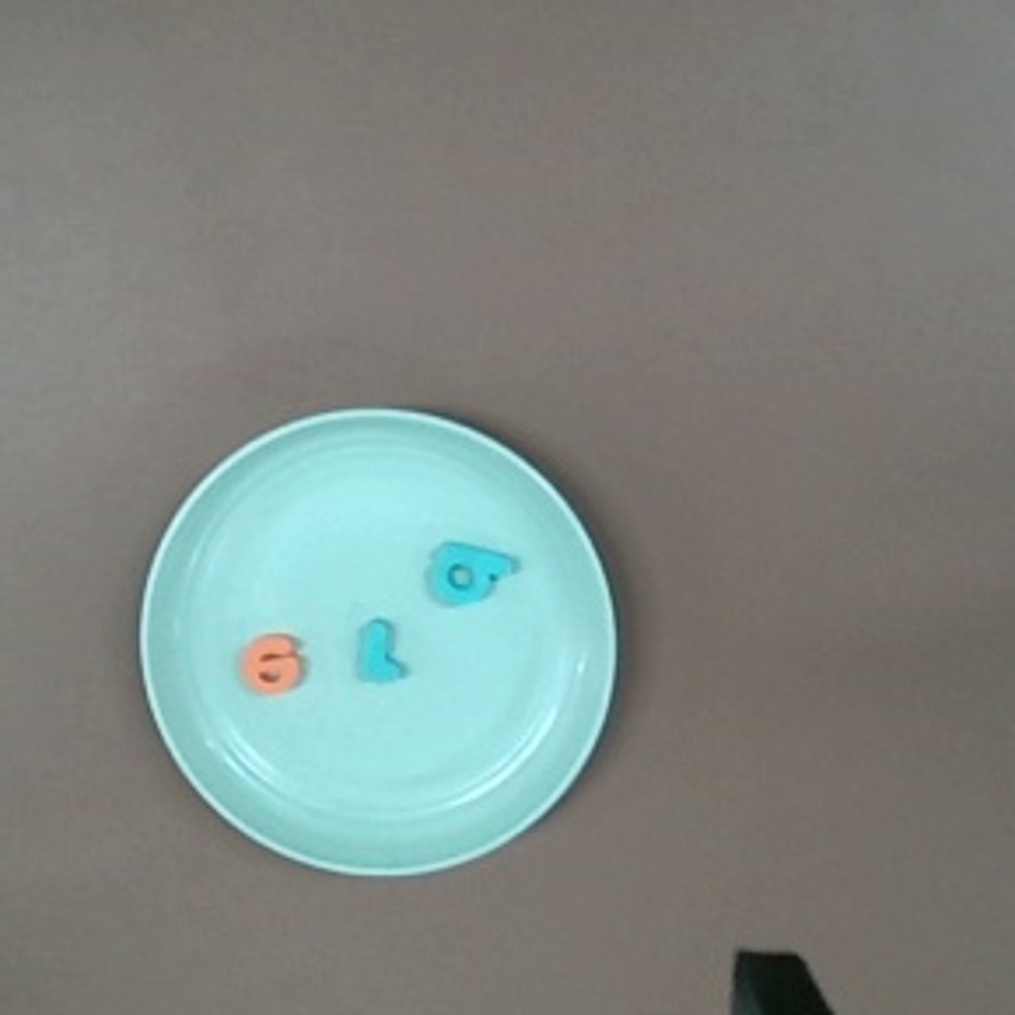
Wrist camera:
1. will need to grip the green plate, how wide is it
roughly 20 cm
